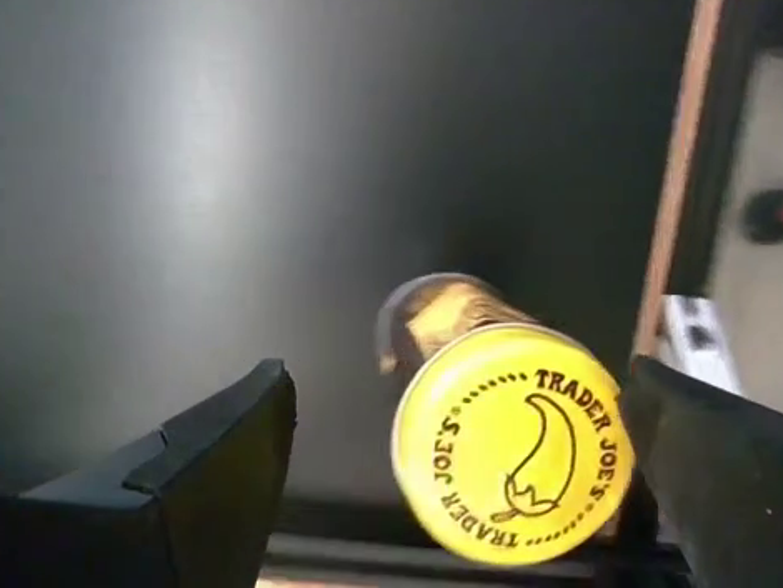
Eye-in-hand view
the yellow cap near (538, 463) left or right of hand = right
